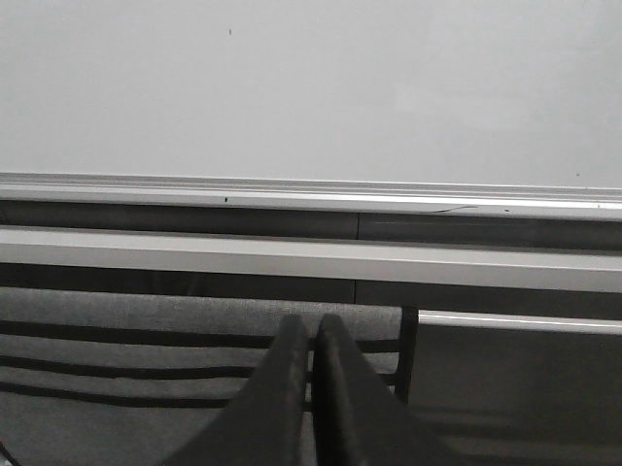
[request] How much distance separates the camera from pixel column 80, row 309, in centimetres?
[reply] 36.9 centimetres
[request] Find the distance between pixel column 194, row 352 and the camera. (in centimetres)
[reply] 37.8 centimetres
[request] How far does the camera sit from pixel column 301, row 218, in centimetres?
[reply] 31.0 centimetres
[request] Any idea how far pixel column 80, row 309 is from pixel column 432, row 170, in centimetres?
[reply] 28.1 centimetres
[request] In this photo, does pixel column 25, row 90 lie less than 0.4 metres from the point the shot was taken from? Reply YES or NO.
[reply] YES
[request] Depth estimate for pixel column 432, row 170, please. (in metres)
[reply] 0.276 metres
